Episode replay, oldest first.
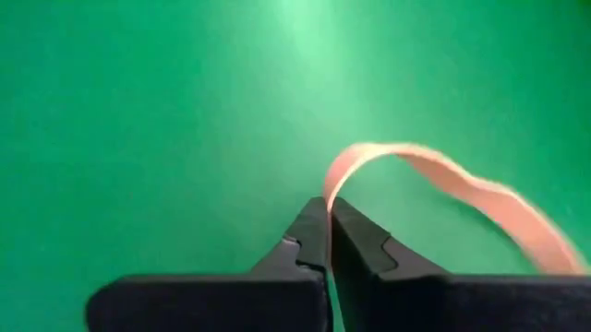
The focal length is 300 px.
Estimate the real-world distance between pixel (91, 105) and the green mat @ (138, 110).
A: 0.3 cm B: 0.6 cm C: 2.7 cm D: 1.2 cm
C
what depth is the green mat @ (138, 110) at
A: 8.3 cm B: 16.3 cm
B
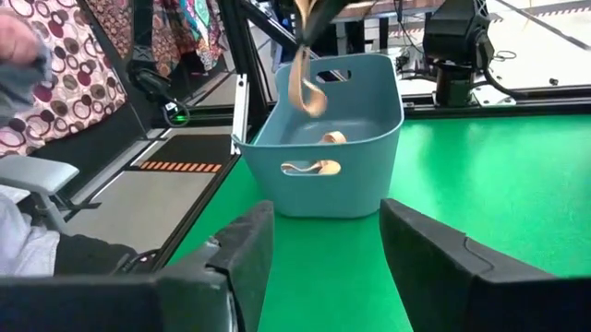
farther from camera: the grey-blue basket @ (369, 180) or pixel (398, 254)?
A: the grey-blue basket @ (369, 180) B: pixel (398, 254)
A
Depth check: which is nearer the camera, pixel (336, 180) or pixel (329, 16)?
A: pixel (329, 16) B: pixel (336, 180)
A
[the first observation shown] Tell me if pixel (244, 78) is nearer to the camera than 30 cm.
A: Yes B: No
A
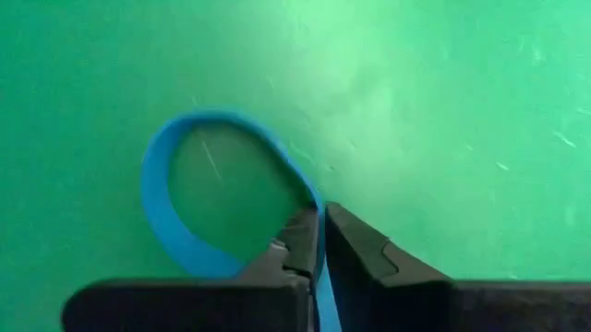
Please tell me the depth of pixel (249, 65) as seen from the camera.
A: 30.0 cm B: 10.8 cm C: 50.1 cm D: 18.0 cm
B
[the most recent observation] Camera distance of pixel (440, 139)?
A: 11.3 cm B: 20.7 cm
A
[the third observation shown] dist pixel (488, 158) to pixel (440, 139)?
2.1 cm
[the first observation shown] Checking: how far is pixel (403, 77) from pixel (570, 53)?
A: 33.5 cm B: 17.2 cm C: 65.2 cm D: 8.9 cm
D
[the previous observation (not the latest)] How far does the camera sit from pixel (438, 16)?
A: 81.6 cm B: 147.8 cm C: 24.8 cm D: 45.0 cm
D
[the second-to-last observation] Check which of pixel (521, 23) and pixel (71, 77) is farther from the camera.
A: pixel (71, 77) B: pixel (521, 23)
B
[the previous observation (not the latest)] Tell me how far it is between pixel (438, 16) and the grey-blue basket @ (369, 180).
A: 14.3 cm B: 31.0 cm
B
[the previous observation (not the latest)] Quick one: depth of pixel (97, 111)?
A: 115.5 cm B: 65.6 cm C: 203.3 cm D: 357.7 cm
C
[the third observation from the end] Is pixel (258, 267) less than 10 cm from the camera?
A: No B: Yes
B
